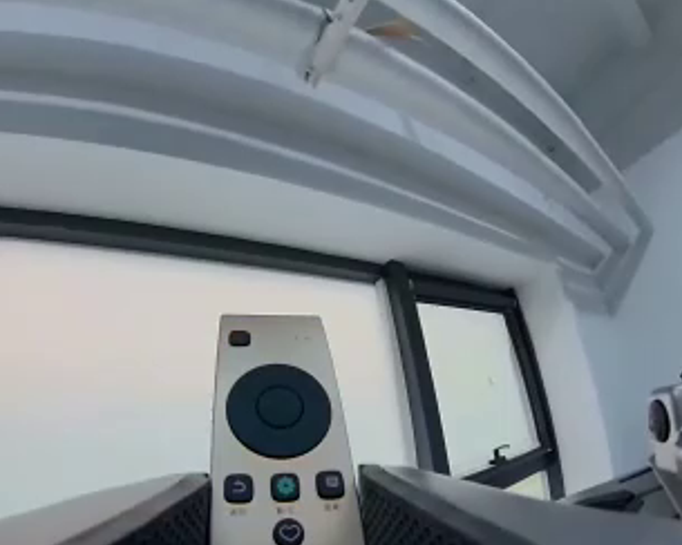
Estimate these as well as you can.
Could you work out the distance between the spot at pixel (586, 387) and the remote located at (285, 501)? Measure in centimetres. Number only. 185.4
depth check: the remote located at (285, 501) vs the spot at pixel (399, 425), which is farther spot at pixel (399, 425)
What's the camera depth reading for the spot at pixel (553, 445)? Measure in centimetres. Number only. 146.6
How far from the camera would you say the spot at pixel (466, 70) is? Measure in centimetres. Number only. 202.1
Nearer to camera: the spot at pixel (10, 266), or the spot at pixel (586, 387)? spot at pixel (10, 266)
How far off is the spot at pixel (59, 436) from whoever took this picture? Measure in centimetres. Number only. 54.4
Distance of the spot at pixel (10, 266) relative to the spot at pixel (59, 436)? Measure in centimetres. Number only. 47.9
